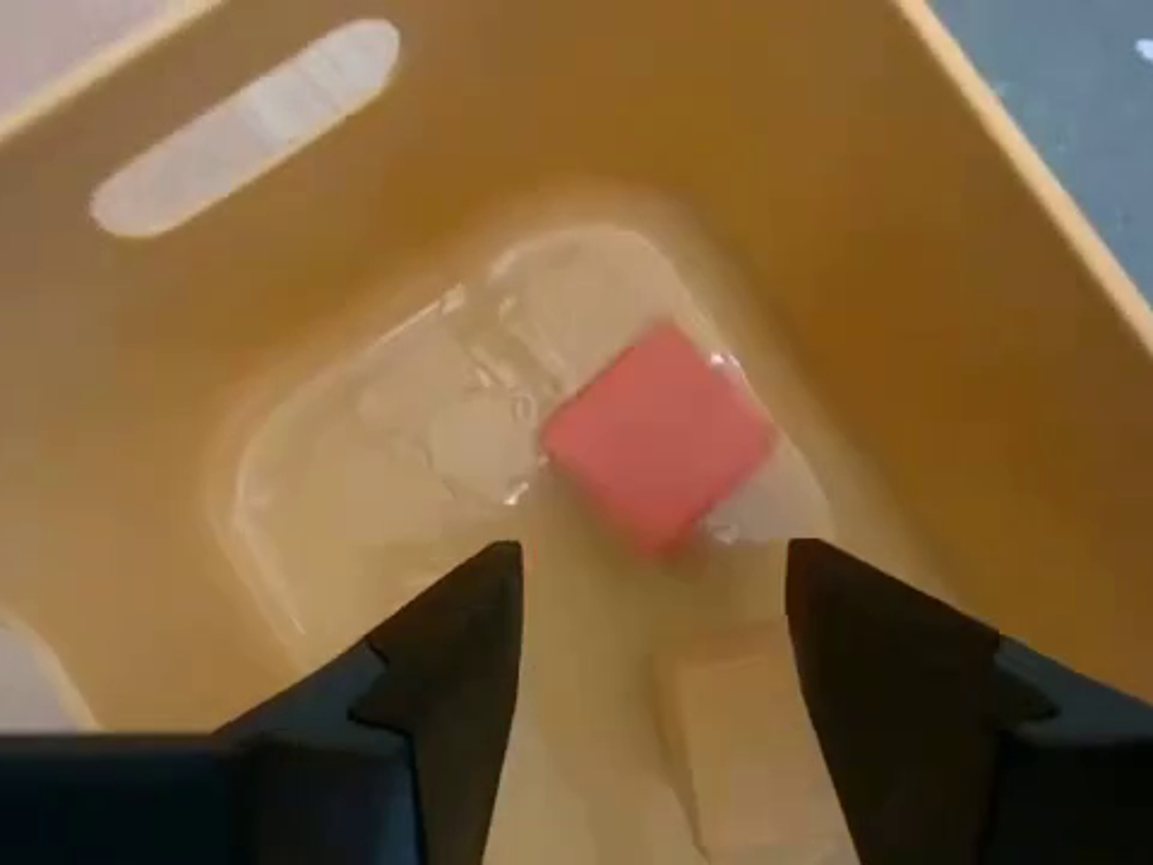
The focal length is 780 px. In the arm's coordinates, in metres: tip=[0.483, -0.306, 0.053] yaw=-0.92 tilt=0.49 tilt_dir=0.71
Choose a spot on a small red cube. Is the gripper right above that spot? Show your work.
Small red cube: pixel (654, 443)
Spot straight below the gripper: (641, 562)
Gap right in the picture ≈ 0.000 m
Gap up in the picture ≈ 0.020 m
Picture right, in the arm's axes = (cos(yaw), sin(yaw)) = (cos(-0.92), sin(-0.92)) = (0.606, -0.796)
Picture up, in the arm's axes = (-sin(yaw), cos(yaw)) = (0.796, 0.606)
Move = gap right * picture right + gap up * picture up = 0.000 * (0.606, -0.796) + 0.020 * (0.796, 0.606) = (0.016, 0.012) m
Goal = tip + move = (0.483, -0.306) + (0.016, 0.012) = (0.499, -0.294) m
Length of the move = sqrt(0.016^2 + 0.012^2) = 0.02000 m
Lined up (within 0.02 m)? 0.02000 >= 0.02, so no
